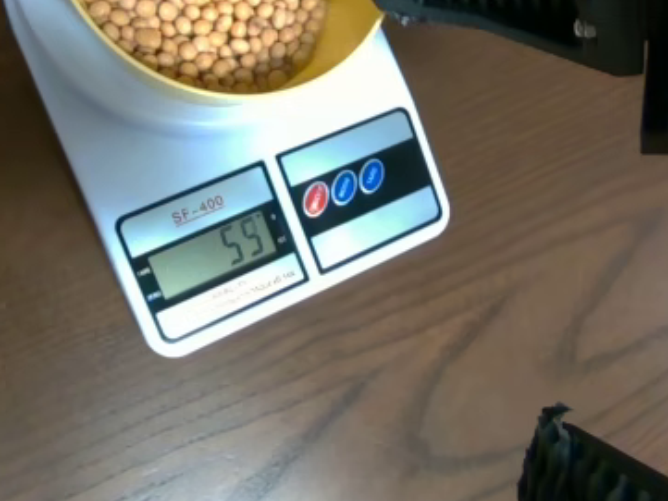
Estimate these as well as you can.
Image vertical correction to aim the gripper at the bowl seen at (356, 19): up
gap fingertips the display seen at (228, 246): 15.9 cm
the bowl seen at (356, 19) left-right relation to gripper: right
finger-to-white scale seen at (256, 198) gap: 16.7 cm
